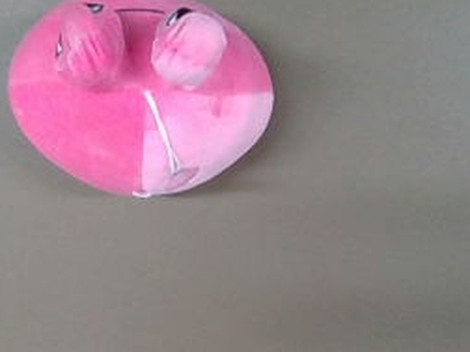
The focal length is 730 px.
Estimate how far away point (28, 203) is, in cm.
62.8
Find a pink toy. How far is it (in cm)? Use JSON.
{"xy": [138, 90], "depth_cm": 45.9}
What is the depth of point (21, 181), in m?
0.625
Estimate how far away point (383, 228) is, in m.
0.613
